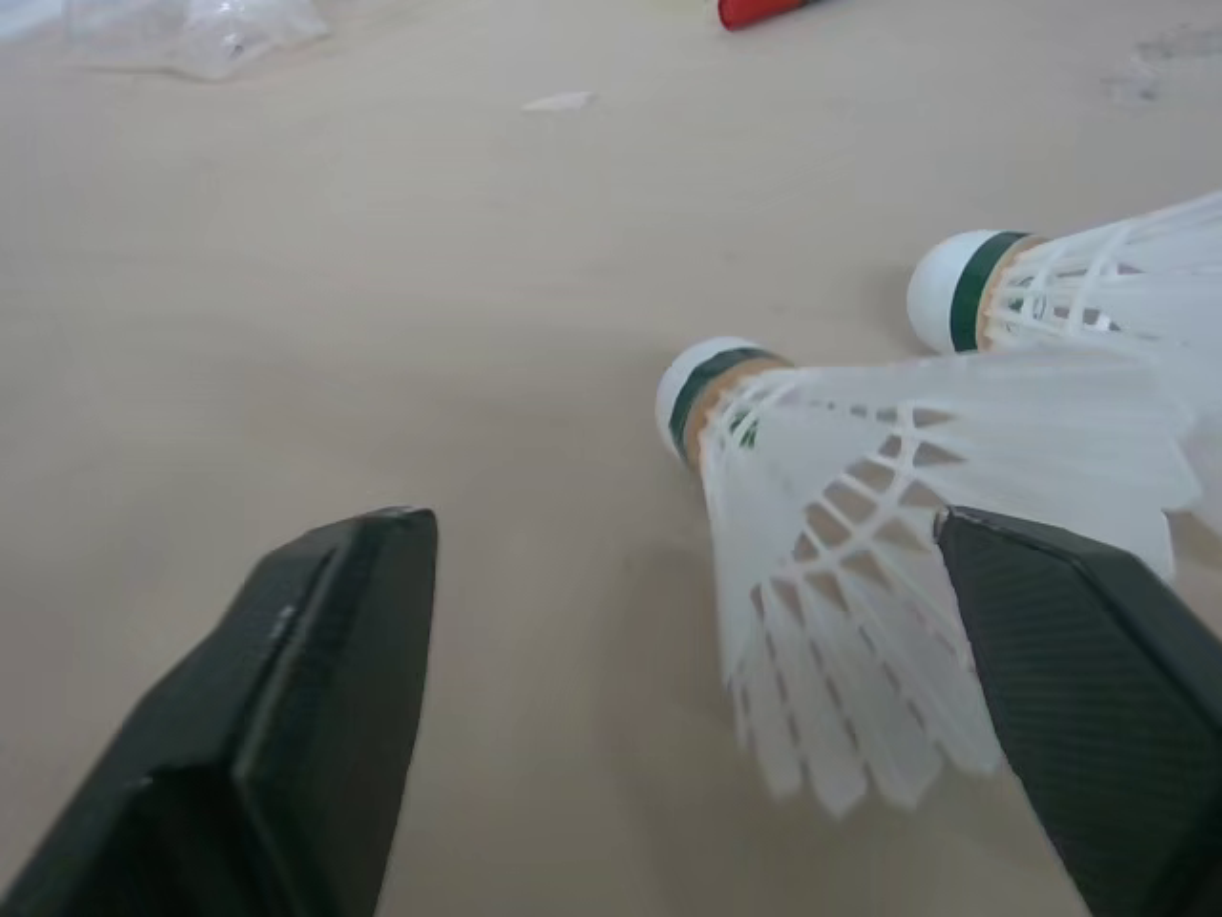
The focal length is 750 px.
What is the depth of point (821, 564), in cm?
13.1
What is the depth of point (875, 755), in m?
0.108
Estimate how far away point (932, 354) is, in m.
0.185
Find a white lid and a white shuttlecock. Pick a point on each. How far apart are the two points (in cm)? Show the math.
White lid: pixel (936, 277), depth ≈ 17.2 cm
White shuttlecock: pixel (833, 654), depth ≈ 12.0 cm
Gap in the image plane ≈ 8.3 cm
Depth gap = 17.2 - 12.0 = 5.2 cm
Total distance = √(gap in the image plane² + depth gap²) = √(8.3² + 5.2²) = 9.8 cm
